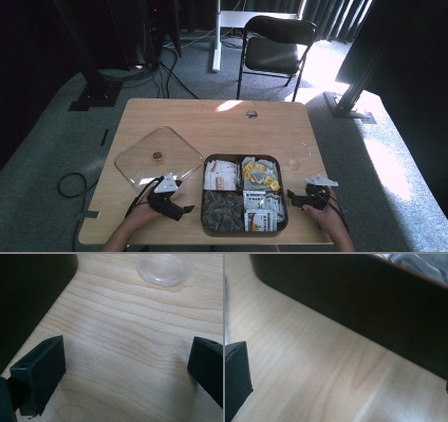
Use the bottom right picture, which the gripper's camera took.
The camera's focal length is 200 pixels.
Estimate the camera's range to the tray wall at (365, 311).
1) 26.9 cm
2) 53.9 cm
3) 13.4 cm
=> 3
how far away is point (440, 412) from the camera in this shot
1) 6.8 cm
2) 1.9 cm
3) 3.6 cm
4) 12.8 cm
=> 4
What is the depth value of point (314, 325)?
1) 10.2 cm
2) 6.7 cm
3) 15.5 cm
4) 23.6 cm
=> 3
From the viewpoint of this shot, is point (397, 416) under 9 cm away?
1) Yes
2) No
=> 2
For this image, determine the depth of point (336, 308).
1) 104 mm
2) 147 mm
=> 2
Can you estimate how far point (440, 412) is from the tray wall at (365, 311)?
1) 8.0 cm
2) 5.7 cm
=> 1
